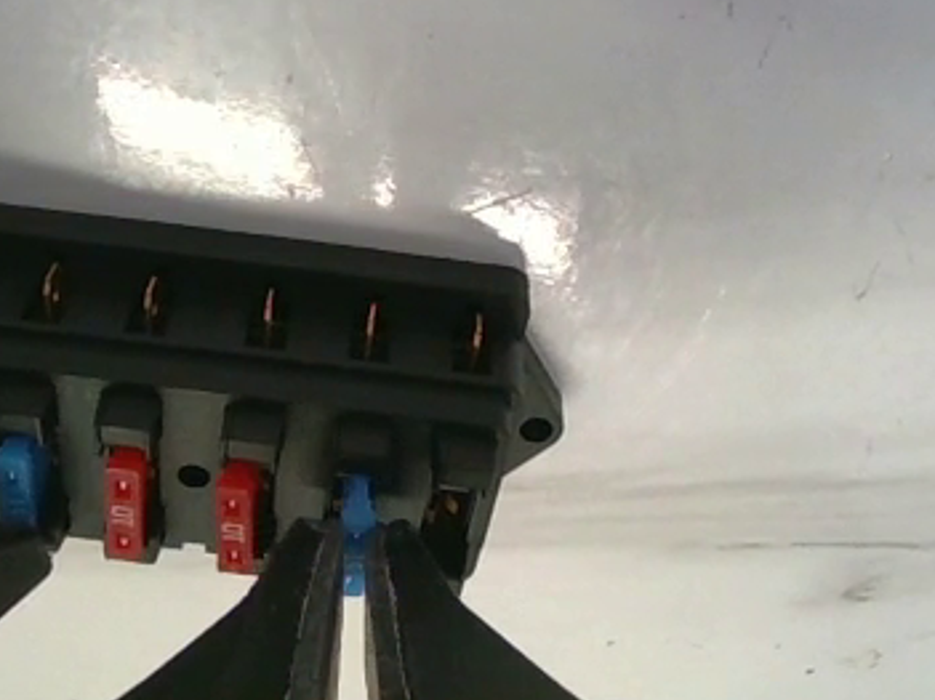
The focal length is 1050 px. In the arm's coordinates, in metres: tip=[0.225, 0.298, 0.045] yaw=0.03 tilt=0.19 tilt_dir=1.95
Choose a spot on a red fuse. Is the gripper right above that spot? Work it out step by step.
Red fuse: pixel (243, 477)
Going straight down, the gripper lands at: (338, 492)
Offset right in the picture ~ -0.013 m
Offset up in the picture ~ 0.008 m
Picture right, in the arm's axes = (cos(yaw), sin(yaw)) = (cos(0.03), sin(0.03)) = (1.000, 0.030)
Picture up, in the arm's axes = (-sin(yaw), cos(yaw)) = (-0.030, 1.000)
Move = offset right * picture right + offset up * picture up = -0.013 * (1.000, 0.030) + 0.008 * (-0.030, 1.000) = (-0.013, 0.008) m
Target = tip + move = (0.225, 0.298) + (-0.013, 0.008) = (0.212, 0.306) m
Length of the move = sqrt((-0.013)**2 + 0.008**2) = 0.015 m
Lined up (within 0.02 m)? 0.015 < 0.02, so yes
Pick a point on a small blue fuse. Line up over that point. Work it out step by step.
Small blue fuse: pixel (19, 464)
Going straight down, the gripper lands at: (338, 492)
Offset right in the picture ~ -0.044 m
Offset up in the picture ~ 0.011 m
Picture right, in the arm's axes = (cos(yaw), sin(yaw)) = (cos(0.03), sin(0.03)) = (1.000, 0.030)
Picture up, in the arm's axes = (-sin(yaw), cos(yaw)) = (-0.030, 1.000)
Move = offset right * picture right + offset up * picture up = -0.044 * (1.000, 0.030) + 0.011 * (-0.030, 1.000) = (-0.044, 0.010) m
Target = tip + move = (0.225, 0.298) + (-0.044, 0.010) = (0.181, 0.308) m
Length of the move = sqrt((-0.044)**2 + 0.010**2) = 0.045 m
Lined up before moving (within 0.02 m)? 0.045 >= 0.02, so no
